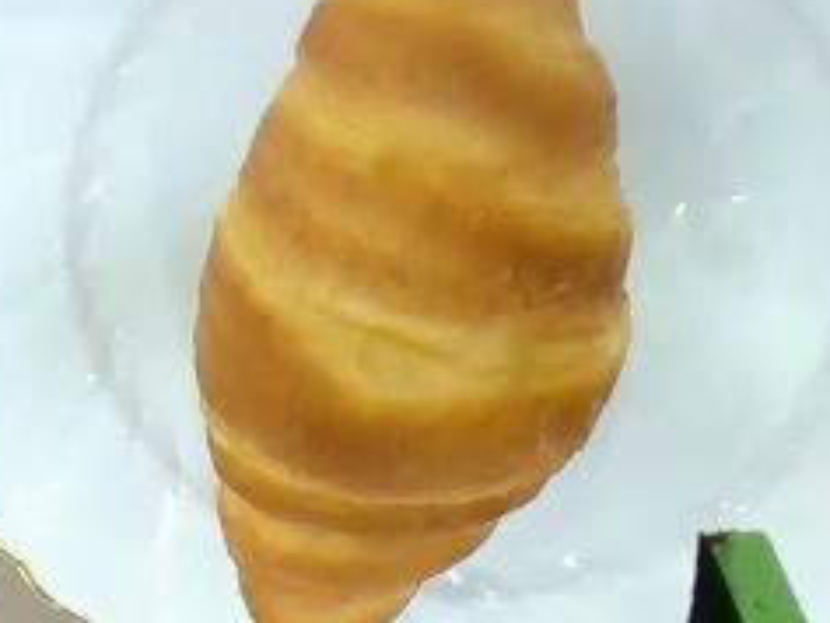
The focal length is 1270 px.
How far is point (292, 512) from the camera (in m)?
0.204
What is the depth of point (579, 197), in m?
0.183
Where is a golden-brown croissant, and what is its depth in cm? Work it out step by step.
Position in the image: (422, 257)
Opposite edges: (208, 260), (628, 260)
Span in pixels = 628 - 208 = 420 px
Actual span ≈ 6.4 cm
Distance from the camera = focal length × actual span / span in pixels = 1270 × 6.4 / 420 = 19.4 cm
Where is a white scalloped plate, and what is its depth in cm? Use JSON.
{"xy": [810, 64], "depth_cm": 19.2}
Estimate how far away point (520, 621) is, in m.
0.246
